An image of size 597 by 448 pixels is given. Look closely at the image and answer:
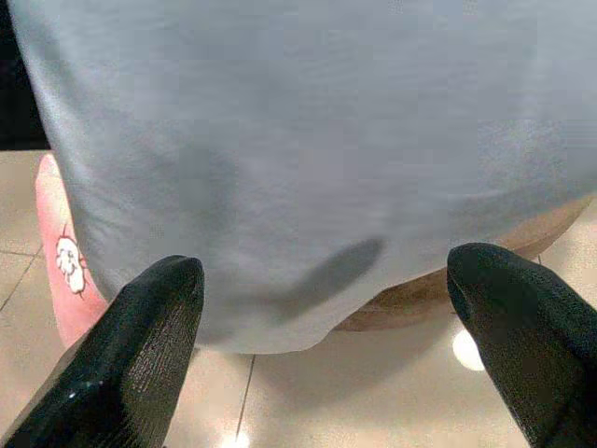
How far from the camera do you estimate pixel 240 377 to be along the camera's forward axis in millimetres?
703

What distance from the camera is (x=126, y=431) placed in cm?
6.2

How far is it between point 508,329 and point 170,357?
0.070 m

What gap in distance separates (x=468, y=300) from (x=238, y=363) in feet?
2.267

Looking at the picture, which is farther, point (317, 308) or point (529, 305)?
point (317, 308)

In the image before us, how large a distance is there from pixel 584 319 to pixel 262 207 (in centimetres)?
9.6

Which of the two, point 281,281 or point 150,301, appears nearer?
point 150,301

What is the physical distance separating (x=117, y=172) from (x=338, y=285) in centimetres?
10.3

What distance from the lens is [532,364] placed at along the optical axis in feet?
0.229

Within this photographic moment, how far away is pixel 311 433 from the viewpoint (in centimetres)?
64.7

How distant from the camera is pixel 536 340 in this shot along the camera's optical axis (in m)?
0.068

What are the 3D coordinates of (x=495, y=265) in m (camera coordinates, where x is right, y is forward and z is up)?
(0.045, 0.086, -0.010)

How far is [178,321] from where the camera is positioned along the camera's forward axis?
83 millimetres

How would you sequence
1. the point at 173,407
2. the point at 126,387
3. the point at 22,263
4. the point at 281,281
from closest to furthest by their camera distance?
the point at 126,387, the point at 173,407, the point at 281,281, the point at 22,263

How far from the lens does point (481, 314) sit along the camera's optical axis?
87 millimetres

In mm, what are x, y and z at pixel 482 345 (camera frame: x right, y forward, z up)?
(44, 89, -30)

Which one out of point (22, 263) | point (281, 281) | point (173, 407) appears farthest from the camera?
point (22, 263)

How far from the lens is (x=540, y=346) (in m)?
0.067

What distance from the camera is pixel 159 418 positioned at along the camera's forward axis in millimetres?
72

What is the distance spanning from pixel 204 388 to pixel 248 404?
0.289 ft

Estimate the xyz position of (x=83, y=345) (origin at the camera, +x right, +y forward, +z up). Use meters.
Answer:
(-0.037, 0.064, -0.021)

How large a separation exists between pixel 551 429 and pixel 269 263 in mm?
108

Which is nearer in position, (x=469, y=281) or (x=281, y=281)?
(x=469, y=281)
